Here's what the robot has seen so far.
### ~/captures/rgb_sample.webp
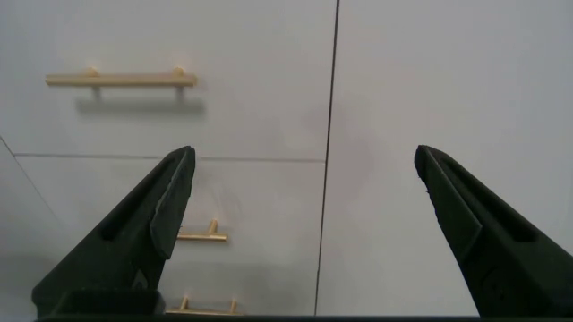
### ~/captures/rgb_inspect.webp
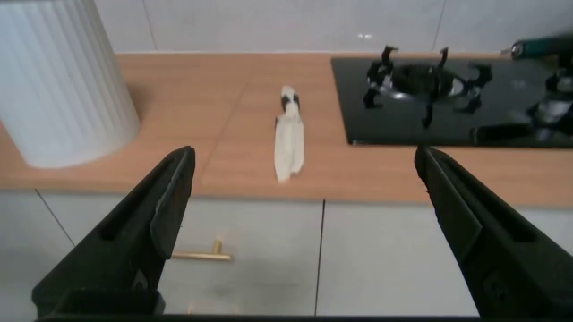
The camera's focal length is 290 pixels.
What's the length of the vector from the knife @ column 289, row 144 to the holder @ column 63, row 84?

287mm

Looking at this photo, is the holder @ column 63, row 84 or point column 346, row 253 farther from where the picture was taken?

point column 346, row 253

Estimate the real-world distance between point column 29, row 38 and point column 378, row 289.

629mm

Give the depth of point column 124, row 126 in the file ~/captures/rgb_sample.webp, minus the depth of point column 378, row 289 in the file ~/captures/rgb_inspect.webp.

-216mm

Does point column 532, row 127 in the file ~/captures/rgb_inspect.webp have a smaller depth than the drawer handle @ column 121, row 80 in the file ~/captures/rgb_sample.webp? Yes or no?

no

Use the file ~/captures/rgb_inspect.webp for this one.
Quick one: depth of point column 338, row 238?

444mm

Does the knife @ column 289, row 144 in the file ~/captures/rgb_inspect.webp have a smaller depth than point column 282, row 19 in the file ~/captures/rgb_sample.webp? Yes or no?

no

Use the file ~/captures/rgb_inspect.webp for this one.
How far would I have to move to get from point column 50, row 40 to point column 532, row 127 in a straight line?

674mm

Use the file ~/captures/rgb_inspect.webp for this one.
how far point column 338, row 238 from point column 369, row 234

45mm

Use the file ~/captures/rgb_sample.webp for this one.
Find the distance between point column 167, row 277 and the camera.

534mm

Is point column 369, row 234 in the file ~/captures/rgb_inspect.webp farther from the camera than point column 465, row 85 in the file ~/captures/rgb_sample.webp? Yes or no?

yes

